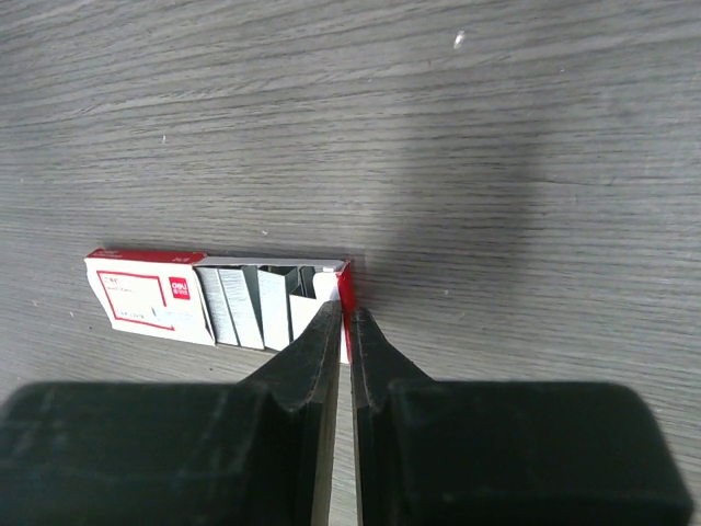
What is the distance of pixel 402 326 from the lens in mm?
151

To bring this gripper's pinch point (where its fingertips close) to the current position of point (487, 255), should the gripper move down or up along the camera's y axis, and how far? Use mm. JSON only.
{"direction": "up", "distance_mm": 20}

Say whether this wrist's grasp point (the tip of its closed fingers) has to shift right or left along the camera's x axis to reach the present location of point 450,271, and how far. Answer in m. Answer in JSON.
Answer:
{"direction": "right", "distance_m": 0.034}

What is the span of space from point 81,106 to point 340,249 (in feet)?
0.411

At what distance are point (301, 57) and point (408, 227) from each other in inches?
2.38

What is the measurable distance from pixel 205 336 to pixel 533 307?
13.0 cm

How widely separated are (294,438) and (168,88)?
14.2 cm

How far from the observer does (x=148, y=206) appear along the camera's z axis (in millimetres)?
182

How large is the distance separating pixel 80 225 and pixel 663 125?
232mm

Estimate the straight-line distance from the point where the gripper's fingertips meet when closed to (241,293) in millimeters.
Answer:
43

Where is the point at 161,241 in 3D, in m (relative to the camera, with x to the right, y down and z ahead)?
(-0.083, -0.009, 0.187)

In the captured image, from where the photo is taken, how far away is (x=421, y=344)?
15.1 cm

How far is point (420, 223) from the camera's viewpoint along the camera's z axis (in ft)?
0.436

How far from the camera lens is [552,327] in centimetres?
12.9

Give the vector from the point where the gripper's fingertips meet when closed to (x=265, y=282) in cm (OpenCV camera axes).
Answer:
(-2.9, -1.1, 0.8)

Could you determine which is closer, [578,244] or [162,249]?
[578,244]

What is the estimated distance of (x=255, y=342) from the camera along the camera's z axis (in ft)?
0.567

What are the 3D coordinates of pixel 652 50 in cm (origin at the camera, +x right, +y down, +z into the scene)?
(6.6, -4.7, 9.4)

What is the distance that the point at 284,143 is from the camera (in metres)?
0.142

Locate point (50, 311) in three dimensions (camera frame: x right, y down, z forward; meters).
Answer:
(-0.181, 0.030, 0.255)

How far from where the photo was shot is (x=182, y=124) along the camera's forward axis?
15.6cm

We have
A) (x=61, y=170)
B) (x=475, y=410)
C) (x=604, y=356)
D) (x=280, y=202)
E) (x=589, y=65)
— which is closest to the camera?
(x=475, y=410)

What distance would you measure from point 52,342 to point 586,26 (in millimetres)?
319

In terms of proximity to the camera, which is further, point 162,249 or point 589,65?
point 162,249

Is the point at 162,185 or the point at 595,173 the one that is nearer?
the point at 595,173

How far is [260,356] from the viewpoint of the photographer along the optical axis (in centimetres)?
19.1

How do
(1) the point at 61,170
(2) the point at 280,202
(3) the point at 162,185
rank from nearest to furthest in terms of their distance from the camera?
(2) the point at 280,202 → (3) the point at 162,185 → (1) the point at 61,170
